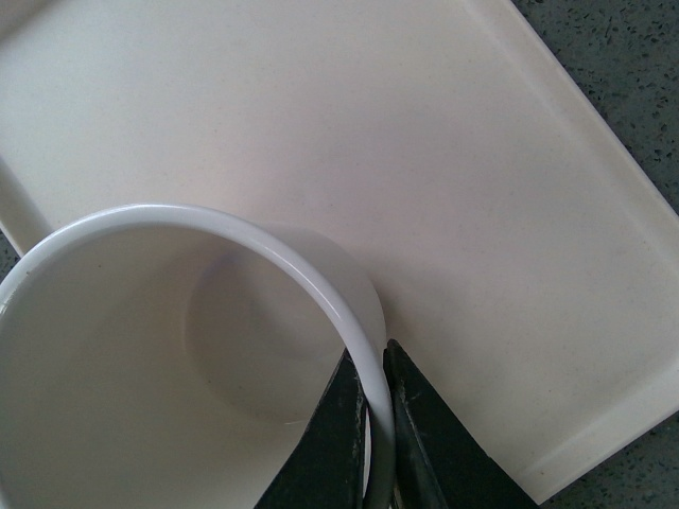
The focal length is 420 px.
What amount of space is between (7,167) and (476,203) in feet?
0.654

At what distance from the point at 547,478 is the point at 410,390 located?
126 millimetres

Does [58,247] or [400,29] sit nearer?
[58,247]

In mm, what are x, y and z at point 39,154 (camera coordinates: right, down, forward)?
(-129, -45, 179)

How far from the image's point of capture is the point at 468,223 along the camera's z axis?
0.565ft

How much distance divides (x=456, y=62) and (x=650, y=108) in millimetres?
81

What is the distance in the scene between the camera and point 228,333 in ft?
0.578

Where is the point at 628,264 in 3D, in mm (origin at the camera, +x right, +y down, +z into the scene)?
(117, 2, 169)

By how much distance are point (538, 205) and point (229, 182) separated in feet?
0.417

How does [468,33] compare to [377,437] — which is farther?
[468,33]

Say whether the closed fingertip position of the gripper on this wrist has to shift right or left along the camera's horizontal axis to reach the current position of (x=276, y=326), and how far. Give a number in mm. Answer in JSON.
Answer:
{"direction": "left", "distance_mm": 34}

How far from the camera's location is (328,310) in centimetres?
7.8

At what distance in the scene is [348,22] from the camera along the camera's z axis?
6.86 inches

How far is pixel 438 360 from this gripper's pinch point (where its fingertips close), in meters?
0.081

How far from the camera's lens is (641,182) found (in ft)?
0.534

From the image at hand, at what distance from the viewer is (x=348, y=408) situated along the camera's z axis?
0.243 feet

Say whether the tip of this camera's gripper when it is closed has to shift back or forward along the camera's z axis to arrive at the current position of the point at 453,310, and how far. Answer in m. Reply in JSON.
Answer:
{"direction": "forward", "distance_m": 0.072}

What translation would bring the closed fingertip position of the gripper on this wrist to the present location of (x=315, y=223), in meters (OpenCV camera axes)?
(-0.018, -0.037, 0.074)

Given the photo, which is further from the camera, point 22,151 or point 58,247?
point 22,151

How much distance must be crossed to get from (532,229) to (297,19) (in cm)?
13.0

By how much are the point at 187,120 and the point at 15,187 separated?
80mm

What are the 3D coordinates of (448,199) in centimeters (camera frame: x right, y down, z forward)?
(4.4, -2.4, 17.3)

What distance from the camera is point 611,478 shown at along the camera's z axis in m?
0.172

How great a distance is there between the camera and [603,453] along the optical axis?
0.160 m

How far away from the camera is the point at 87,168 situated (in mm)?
178
